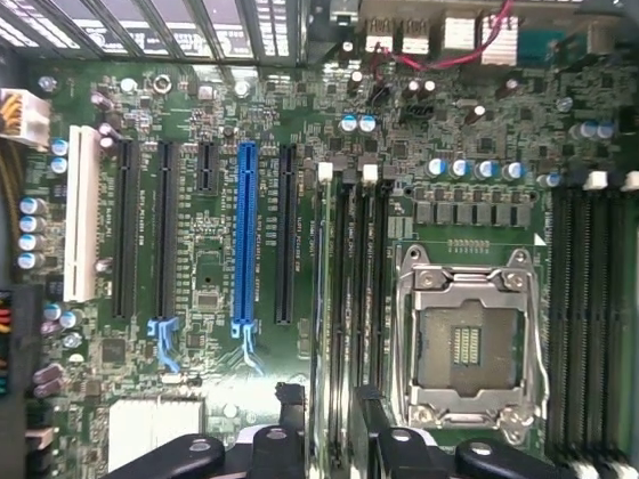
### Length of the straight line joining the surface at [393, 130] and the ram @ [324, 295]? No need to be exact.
9 cm

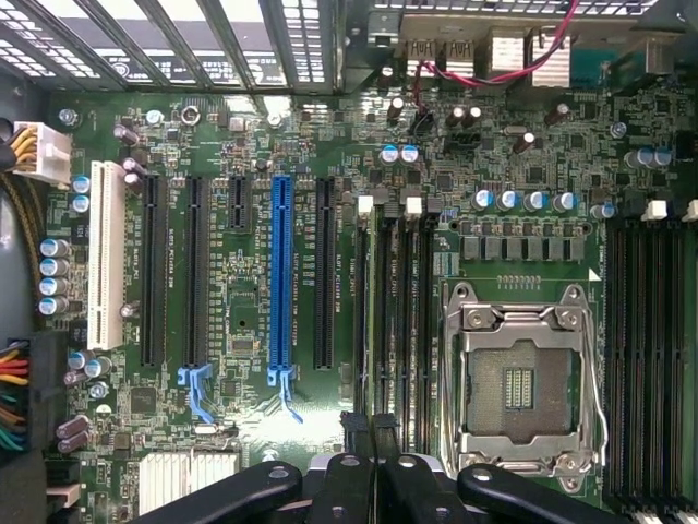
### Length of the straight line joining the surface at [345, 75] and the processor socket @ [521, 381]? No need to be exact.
17 cm

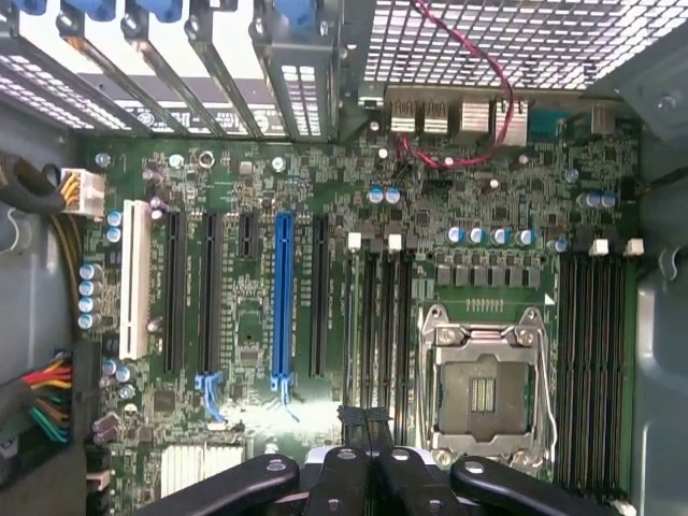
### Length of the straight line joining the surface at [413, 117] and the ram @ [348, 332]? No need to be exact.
13 cm

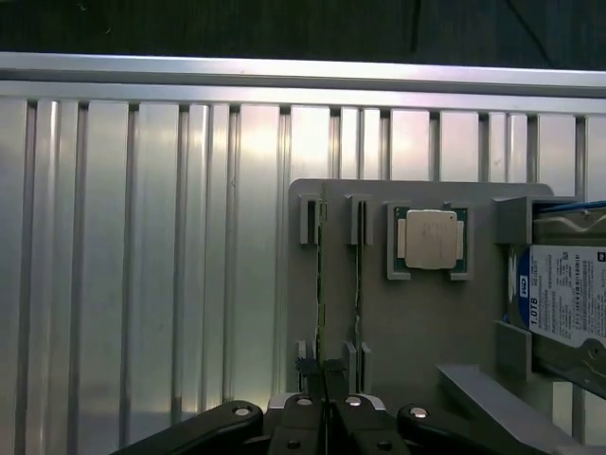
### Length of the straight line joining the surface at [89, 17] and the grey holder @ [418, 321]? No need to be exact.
136 cm

